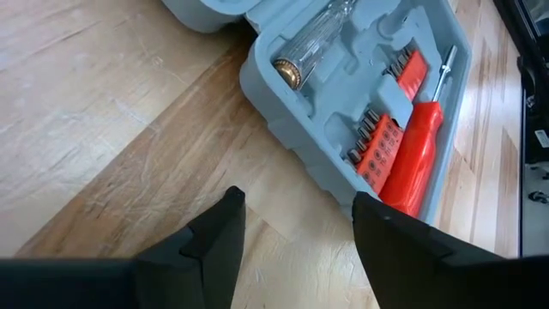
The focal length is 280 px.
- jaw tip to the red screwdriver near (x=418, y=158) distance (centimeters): 7.3
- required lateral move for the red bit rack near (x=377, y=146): right
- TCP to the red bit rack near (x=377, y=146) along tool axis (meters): 0.029
